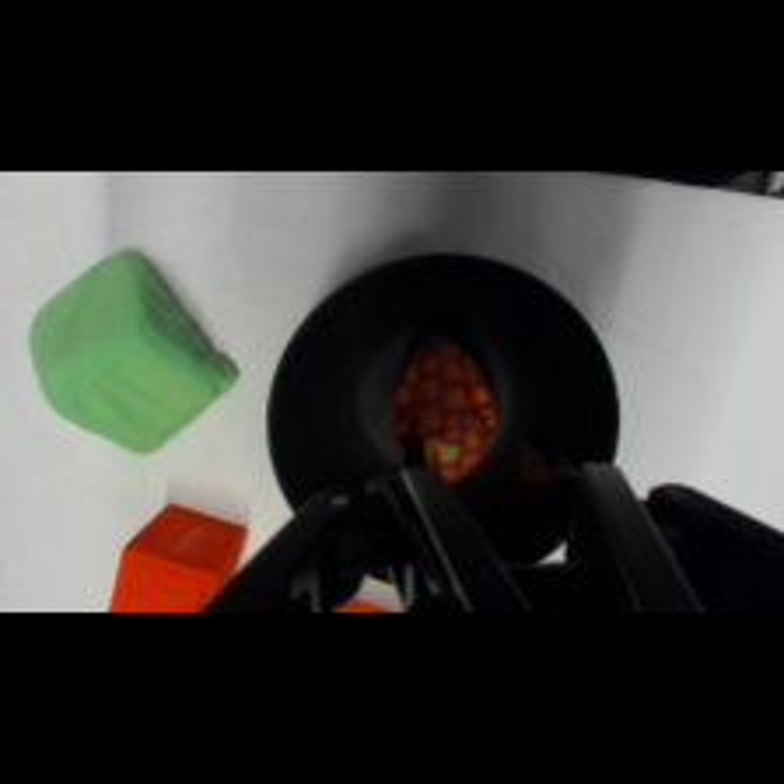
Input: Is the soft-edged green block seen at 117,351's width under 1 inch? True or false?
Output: false
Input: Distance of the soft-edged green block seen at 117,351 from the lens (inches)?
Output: 8.7
